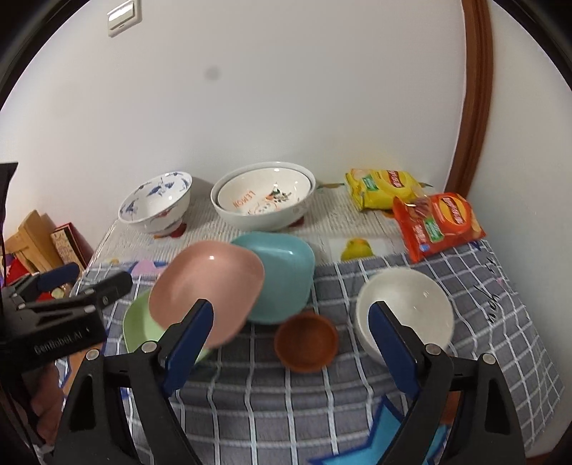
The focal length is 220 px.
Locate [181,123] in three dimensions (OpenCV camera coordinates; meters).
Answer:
(-0.241, -0.264, 0.390)

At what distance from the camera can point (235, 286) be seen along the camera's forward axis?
0.27 meters

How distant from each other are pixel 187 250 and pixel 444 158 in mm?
657

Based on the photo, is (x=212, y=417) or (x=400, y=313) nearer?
(x=212, y=417)

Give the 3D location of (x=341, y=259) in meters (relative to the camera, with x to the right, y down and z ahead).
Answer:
(0.081, 0.025, 0.345)

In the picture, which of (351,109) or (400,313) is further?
(351,109)

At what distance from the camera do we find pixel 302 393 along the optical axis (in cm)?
19.4

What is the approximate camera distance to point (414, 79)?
0.34 m

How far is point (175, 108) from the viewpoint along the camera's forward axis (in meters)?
0.36

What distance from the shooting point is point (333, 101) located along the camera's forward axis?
0.39 metres

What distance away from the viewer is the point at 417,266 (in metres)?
0.32

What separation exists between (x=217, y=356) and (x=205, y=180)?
40.1 centimetres

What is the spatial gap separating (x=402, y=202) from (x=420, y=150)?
0.25 meters

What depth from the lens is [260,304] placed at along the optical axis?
28.9 cm

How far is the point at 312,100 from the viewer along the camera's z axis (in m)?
0.39

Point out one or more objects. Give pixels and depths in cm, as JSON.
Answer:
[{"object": "pink plate", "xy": [207, 286], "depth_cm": 27.7}, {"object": "blue-patterned bowl", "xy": [156, 204], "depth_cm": 45.6}, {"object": "white bowl", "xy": [404, 315], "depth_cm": 24.4}, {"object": "teal plate", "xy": [282, 275], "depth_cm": 32.3}, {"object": "green plate", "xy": [138, 327], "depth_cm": 25.6}, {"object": "grey checked cloth", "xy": [322, 404], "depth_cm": 18.8}]

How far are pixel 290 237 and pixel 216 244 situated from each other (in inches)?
4.43

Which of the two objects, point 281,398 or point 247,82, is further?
point 247,82
